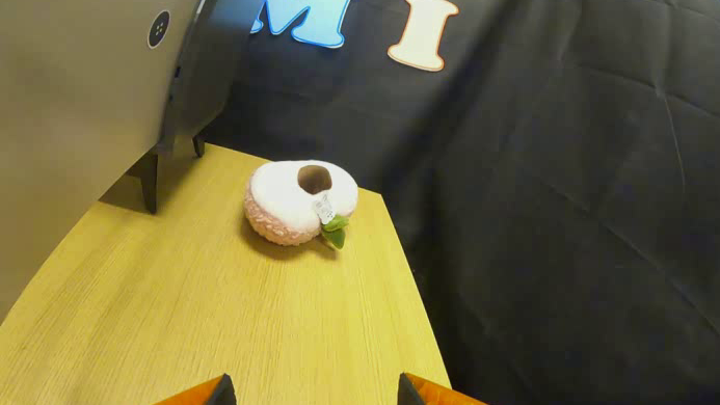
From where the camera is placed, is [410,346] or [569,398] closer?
[410,346]

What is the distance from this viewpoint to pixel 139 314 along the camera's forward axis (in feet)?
0.831

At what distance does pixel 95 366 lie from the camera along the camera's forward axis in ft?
0.583

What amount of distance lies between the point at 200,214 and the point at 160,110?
193 mm

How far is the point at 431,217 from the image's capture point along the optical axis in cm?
95.5

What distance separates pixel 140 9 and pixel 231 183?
1.388 ft

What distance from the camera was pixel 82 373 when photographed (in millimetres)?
164

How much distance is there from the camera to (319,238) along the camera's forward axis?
512 mm

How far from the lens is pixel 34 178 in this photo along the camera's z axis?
115mm

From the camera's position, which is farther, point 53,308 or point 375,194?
point 375,194

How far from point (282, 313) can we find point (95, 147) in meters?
0.271

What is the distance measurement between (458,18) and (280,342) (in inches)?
40.24

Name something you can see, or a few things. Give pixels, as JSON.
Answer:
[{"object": "door", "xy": [46, 112]}]

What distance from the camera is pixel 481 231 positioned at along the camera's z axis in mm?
801

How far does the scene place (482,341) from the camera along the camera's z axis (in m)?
0.695

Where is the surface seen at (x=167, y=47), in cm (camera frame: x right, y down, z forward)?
(-18.1, -18.3, 25.6)

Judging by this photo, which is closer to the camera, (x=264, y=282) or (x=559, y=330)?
(x=264, y=282)

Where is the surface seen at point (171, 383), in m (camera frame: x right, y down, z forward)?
(-0.154, 0.170, 0.205)
